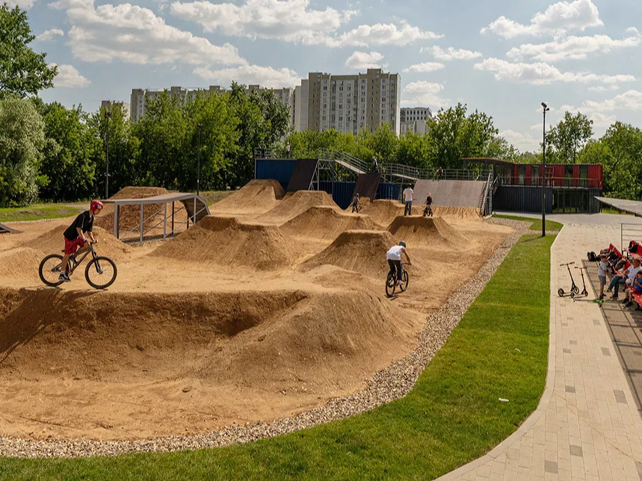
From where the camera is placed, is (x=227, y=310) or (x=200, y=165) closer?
(x=227, y=310)

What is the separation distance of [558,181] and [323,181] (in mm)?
24510

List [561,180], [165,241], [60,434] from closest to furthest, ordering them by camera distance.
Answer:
[60,434]
[165,241]
[561,180]

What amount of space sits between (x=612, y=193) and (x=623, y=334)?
2816 inches

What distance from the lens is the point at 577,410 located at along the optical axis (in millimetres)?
10027

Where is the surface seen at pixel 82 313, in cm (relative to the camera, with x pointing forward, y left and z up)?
(1305, 571, -175)

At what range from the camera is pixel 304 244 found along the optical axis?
107ft

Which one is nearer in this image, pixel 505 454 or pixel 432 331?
pixel 505 454

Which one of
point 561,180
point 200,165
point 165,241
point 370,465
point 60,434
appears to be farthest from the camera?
point 200,165

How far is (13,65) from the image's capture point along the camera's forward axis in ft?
176

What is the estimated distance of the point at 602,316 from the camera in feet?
56.0

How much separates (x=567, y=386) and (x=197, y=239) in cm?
1958

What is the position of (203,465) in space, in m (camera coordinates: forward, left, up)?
(7.67, 1.65, -3.16)

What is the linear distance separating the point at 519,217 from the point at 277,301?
40.8 m

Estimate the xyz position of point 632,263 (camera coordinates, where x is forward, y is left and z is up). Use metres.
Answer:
(18.38, -10.26, -0.74)

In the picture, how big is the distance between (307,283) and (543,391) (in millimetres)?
7187

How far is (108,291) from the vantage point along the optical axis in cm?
1354

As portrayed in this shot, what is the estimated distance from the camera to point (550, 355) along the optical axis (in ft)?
43.2

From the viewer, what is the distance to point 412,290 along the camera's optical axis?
2095 centimetres

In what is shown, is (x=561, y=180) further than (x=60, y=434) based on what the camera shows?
Yes

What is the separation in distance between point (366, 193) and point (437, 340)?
42.7 m

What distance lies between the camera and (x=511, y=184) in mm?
59222

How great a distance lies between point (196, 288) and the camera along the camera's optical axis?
14915 mm
